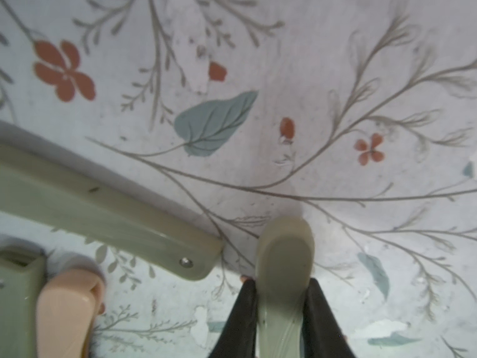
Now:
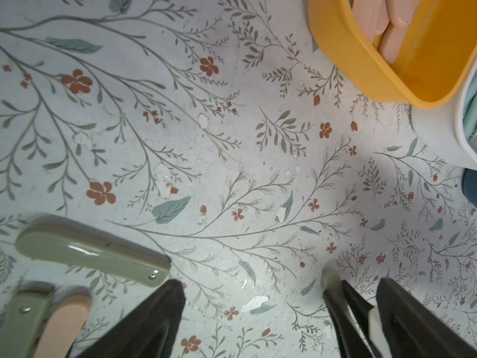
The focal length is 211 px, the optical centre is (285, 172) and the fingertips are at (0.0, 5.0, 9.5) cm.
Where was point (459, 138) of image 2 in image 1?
out of view
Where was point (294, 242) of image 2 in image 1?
out of view
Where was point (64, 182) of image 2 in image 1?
out of view
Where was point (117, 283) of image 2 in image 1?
[137, 259]
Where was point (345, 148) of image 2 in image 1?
out of view
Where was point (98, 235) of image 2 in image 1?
[84, 169]
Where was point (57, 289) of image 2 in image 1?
[49, 254]
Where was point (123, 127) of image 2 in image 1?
out of view
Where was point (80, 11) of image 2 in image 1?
out of view
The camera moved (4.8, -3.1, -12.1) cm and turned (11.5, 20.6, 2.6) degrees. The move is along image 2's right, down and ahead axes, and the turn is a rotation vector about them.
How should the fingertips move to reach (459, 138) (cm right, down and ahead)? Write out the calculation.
Same point in image 1: out of view, so can't triangulate
Estimated depth ~ 22.0 cm
Right of the camera ~ 18.3 cm
Down from the camera ~ -3.3 cm
From the fingertips = (right, down, depth) - fingertips = (18.3, -3.3, 22.0) - (0.0, 5.0, 9.5) = (18.3, -8.3, 12.5) cm
Between the fingers? no
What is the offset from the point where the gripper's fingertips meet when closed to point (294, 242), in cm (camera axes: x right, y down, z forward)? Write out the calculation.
Same point in image 1: out of view, so can't triangulate
Estimated depth ~ 23.6 cm
Right of the camera ~ 1.0 cm
Down from the camera ~ 7.4 cm
From the fingertips = (right, down, depth) - fingertips = (1.0, 7.4, 23.6) - (0.0, 5.0, 9.5) = (1.0, 2.4, 14.1) cm
Between the fingers? no
